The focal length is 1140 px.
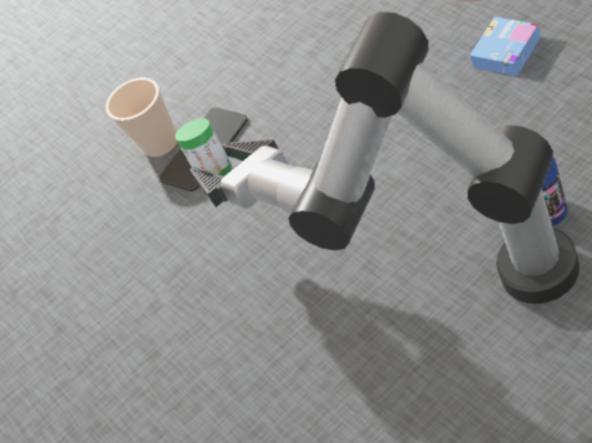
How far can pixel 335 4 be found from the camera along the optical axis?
6.139 feet

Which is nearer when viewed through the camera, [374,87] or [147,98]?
[374,87]

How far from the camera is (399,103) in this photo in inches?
46.58

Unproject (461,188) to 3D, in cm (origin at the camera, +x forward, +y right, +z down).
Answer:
(154.2, 22.5, -4.5)

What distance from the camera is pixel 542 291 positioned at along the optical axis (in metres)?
1.362

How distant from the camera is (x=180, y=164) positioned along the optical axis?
5.734ft

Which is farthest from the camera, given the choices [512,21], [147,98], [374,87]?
[147,98]

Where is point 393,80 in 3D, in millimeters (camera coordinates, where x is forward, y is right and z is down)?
(1164, 99, -144)

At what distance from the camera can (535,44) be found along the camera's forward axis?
5.438 ft

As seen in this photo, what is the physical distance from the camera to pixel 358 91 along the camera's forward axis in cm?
119.5

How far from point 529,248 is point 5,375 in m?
0.757

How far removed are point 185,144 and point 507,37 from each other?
50.7cm

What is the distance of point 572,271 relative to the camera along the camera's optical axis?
53.77 inches

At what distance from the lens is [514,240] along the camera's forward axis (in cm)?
132.6

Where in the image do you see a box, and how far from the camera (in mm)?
(505, 46), 1642 mm

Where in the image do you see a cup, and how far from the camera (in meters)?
(146, 125), 1.726 meters

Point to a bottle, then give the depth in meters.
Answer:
(203, 147), 1.492 meters

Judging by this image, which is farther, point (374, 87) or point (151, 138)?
point (151, 138)

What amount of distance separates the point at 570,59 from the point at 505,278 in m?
0.407

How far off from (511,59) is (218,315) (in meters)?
0.551
